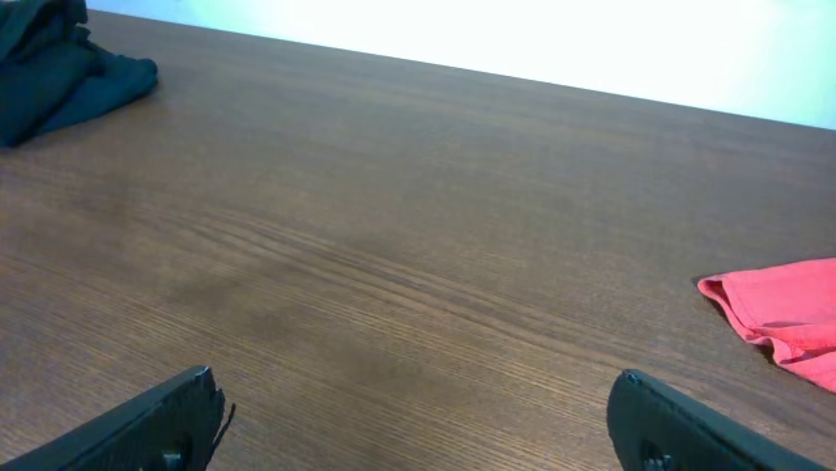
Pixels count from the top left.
The lateral offset of the red cloth located at (x=784, y=308) from the gripper fingertips is 25 centimeters right.
Along the gripper's pointing direction, the red cloth located at (x=784, y=308) lies ahead of the fingertips by 17 centimeters.
